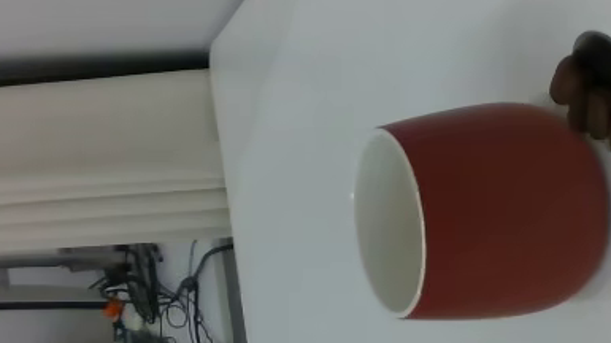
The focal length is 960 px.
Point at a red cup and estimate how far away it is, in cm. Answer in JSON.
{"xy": [484, 200], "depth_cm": 37.6}
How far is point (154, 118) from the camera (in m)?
1.010
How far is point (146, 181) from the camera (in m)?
1.008
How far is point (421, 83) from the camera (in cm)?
55.6
